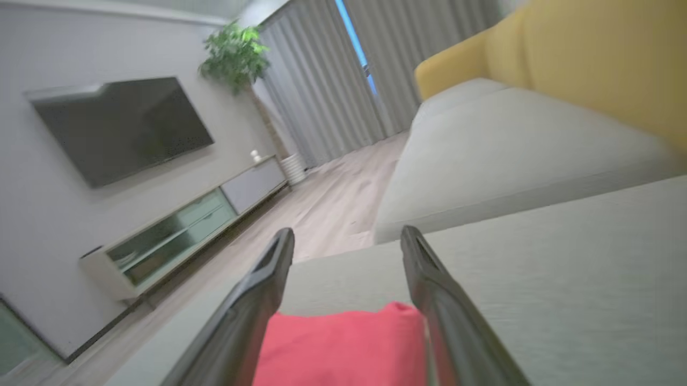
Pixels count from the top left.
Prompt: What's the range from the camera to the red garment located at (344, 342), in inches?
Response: 7.9 in

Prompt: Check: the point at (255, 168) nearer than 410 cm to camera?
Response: yes

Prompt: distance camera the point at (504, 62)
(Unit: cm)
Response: 151.1 cm

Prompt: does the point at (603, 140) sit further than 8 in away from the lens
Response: yes

